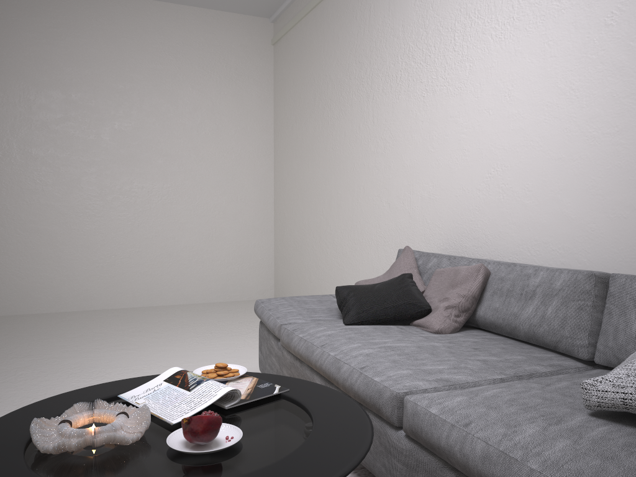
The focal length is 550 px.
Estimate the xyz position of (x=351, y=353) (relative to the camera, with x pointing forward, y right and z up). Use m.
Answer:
(2.05, 0.04, -0.42)

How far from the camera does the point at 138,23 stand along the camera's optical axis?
18.7 ft

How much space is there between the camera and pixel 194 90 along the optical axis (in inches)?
234

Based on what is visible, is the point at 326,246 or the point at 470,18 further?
the point at 326,246

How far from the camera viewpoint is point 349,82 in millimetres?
4511

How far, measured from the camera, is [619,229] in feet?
7.39

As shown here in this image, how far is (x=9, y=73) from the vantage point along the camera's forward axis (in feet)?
17.2

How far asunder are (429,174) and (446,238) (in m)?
0.44

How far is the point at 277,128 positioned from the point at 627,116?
4.47 metres

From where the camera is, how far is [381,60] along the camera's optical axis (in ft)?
13.2

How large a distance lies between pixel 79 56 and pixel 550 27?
4.69 m

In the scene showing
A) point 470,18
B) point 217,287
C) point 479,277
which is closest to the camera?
point 479,277

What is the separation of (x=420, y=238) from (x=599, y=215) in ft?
4.53

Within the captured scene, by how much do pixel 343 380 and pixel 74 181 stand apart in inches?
180

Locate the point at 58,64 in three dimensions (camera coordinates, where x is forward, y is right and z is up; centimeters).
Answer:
(540, -277, 172)

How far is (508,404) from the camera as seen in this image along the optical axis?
1.47 meters

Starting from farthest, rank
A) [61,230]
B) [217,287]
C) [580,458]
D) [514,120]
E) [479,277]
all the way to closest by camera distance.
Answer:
[217,287] → [61,230] → [514,120] → [479,277] → [580,458]

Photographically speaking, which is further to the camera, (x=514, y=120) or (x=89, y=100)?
(x=89, y=100)

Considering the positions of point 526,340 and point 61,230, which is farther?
point 61,230

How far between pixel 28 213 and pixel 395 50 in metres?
3.88

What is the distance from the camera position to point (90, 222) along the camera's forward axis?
18.3 feet

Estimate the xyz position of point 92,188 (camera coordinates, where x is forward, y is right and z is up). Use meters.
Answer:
(5.57, -2.50, 0.51)

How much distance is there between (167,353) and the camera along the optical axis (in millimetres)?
3854
